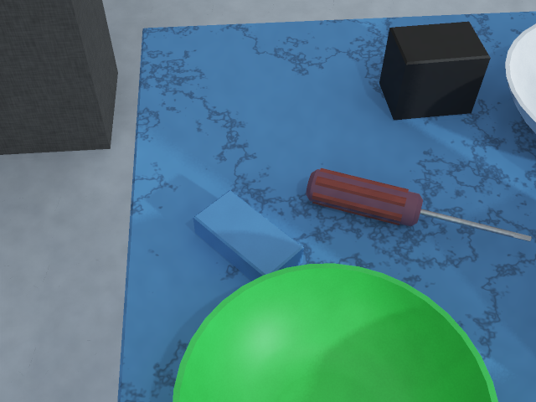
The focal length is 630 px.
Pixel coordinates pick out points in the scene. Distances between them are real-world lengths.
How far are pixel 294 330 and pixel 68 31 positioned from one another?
1.297 meters

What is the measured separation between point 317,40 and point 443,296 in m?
0.250

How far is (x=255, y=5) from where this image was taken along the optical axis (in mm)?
2208

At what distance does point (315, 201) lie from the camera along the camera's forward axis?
39.6 centimetres

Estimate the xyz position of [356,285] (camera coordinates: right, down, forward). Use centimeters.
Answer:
(4.6, 4.4, 32.6)

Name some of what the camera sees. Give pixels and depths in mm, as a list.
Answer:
- block (246, 237): 364 mm

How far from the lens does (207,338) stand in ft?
0.990

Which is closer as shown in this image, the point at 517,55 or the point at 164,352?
the point at 164,352

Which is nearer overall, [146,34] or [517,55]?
[517,55]

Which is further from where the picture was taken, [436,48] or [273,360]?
[436,48]

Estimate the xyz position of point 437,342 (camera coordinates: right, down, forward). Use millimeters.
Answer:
(84, 70, 310)

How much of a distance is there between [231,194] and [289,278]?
0.083 metres

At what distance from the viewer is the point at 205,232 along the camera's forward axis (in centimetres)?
37.4

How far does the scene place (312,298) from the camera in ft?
1.082

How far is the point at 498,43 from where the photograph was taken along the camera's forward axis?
51.5 cm

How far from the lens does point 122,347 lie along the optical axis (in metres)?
0.340

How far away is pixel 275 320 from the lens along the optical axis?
0.327 m

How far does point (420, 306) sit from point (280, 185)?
0.137 meters
